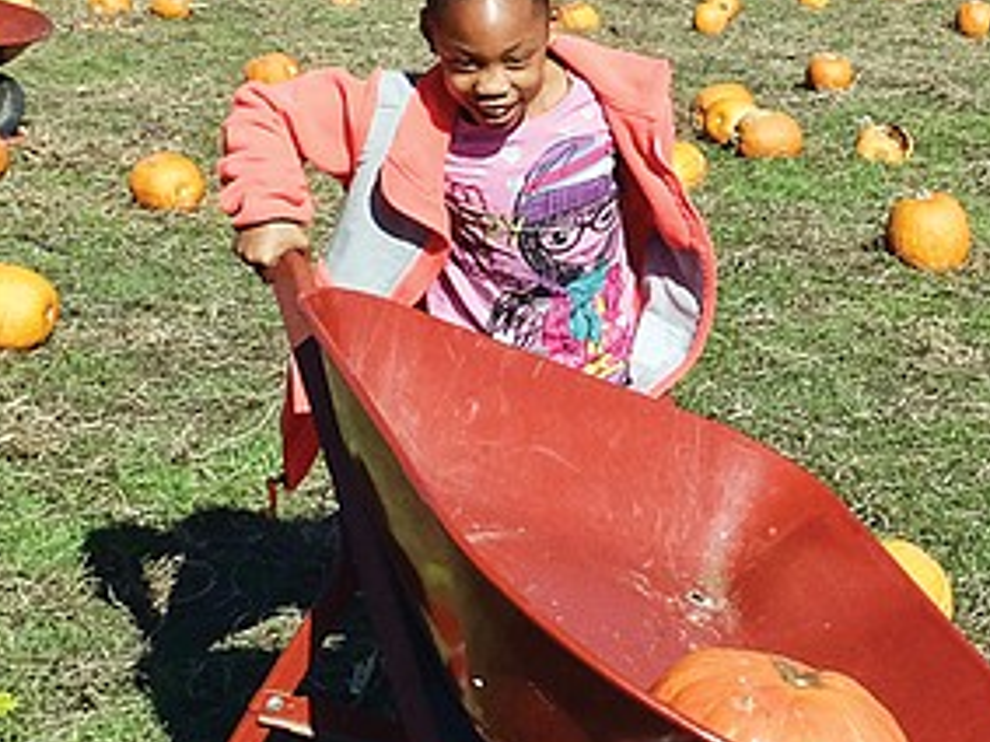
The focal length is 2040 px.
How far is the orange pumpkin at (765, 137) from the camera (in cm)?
963.3
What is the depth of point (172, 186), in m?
8.531
